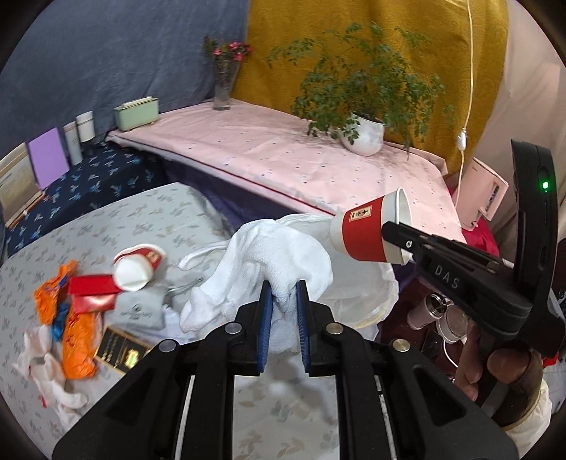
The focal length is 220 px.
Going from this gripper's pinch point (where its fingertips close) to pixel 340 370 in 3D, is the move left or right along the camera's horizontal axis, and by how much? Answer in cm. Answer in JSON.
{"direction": "right", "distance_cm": 1.8}

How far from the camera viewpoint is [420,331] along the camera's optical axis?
55.7 centimetres

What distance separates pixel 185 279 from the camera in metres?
0.296

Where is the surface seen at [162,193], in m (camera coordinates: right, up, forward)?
(-0.286, 0.087, 0.450)

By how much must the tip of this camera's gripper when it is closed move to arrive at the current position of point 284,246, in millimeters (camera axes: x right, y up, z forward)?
(0, 24, 14)

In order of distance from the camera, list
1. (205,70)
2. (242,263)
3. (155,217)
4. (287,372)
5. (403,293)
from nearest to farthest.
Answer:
1. (242,263)
2. (287,372)
3. (155,217)
4. (403,293)
5. (205,70)

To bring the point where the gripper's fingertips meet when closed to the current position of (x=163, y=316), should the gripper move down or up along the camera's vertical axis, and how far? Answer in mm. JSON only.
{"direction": "down", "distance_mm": 65}

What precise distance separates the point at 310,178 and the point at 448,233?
38.5cm

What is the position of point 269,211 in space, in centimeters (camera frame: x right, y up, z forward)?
(-4.8, 6.0, 69.8)

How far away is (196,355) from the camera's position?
2.64 inches

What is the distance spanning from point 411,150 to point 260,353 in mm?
1025

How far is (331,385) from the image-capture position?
211 mm

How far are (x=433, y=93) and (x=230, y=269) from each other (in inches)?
30.28

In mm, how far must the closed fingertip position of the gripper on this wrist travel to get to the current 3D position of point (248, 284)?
22

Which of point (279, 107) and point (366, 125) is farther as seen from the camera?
point (279, 107)

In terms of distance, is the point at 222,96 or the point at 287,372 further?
the point at 222,96

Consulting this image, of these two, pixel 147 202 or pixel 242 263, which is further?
pixel 147 202

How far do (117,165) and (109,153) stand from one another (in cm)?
18.6

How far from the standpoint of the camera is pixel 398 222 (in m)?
0.180

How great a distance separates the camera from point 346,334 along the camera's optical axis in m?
0.072

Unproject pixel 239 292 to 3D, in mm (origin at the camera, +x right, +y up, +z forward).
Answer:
(-28, -40, 132)

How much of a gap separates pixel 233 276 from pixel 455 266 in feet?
0.439

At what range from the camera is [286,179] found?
0.473 meters

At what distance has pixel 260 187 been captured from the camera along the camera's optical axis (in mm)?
475

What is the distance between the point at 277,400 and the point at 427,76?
3.426 feet

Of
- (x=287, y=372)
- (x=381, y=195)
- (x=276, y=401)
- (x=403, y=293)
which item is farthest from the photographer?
(x=403, y=293)

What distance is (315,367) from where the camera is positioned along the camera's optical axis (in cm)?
6.4
